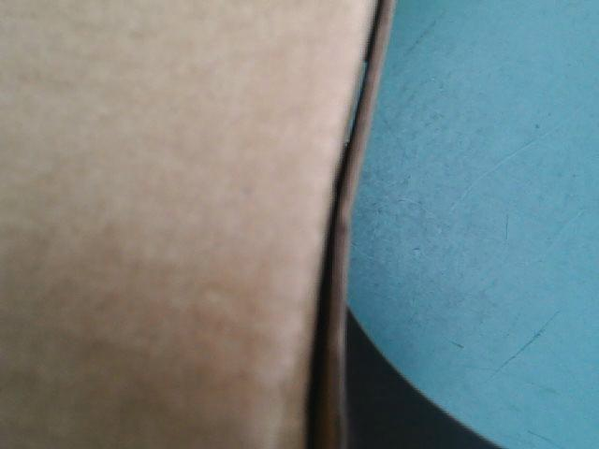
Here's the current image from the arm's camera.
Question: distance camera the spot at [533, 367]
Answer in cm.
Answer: 22.1 centimeters

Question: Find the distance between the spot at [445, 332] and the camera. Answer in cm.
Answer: 22.7 centimeters

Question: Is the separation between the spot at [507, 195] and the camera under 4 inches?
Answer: no

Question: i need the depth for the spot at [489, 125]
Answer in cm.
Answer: 24.7 centimeters

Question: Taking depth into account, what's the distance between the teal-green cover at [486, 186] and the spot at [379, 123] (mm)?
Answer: 65 millimeters

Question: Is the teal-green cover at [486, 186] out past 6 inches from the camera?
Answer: yes

